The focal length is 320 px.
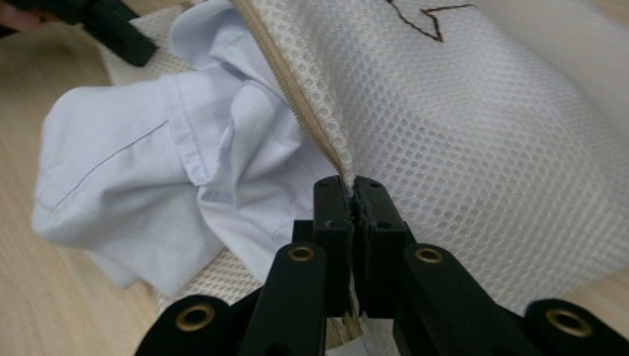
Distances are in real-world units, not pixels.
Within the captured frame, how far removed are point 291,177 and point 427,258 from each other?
0.08 meters

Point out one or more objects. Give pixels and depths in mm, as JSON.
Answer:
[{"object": "shirt", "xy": [149, 162], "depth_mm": 127}]

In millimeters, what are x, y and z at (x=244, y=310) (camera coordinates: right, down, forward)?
(-13, 25, 61)

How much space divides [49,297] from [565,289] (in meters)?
0.24

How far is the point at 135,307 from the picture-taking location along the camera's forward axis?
0.510 ft

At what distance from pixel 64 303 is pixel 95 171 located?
0.08 meters

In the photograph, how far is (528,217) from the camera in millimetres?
136

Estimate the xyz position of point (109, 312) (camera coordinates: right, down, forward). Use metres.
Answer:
(-0.099, 0.065, 0.155)

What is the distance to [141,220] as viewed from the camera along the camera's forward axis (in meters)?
0.13

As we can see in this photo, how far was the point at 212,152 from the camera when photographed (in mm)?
132

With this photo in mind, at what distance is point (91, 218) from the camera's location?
0.12m

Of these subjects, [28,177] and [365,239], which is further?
[28,177]

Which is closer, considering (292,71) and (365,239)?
(365,239)

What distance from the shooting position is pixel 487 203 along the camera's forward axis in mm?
133

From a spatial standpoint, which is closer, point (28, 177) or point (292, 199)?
point (292, 199)

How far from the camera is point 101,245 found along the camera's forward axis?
0.13m

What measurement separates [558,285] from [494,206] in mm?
45

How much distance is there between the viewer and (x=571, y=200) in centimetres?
14.2
